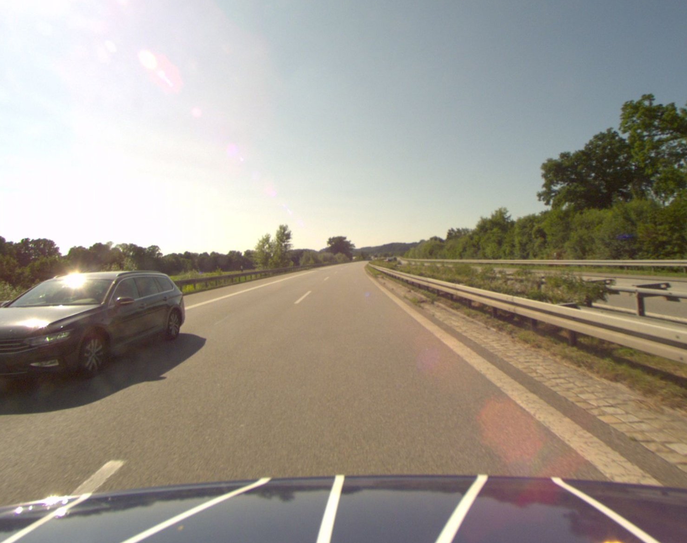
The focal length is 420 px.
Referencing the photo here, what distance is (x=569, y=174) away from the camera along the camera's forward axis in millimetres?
61803

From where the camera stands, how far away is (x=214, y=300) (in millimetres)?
18419

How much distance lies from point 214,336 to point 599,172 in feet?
222

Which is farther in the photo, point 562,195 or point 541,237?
point 562,195

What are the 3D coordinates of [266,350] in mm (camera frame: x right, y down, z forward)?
(-1453, 1475, 7902)

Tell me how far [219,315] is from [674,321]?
11.5 meters

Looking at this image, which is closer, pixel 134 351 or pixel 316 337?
pixel 134 351

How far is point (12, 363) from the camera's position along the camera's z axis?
5.23m

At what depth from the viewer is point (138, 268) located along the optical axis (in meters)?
27.6

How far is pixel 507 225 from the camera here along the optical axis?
50.3 metres

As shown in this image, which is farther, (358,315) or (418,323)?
(358,315)

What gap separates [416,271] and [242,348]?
15.6 metres

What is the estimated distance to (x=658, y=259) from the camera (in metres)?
25.3

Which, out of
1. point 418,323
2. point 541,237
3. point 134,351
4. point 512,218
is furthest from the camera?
point 512,218

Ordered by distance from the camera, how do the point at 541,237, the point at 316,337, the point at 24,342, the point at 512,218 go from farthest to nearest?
the point at 512,218
the point at 541,237
the point at 316,337
the point at 24,342

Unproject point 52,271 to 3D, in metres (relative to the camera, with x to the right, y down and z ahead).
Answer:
(-42.81, -0.09, 61.58)

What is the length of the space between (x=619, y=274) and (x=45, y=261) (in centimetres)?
6856

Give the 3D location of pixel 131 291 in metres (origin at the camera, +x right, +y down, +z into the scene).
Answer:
(-3.70, 0.34, 7.30)

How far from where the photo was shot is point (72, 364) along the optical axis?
542 centimetres

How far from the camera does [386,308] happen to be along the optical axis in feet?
46.4

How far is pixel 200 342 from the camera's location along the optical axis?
29.2 ft

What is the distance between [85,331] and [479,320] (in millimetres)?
8424

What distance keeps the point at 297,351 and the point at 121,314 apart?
9.81 ft
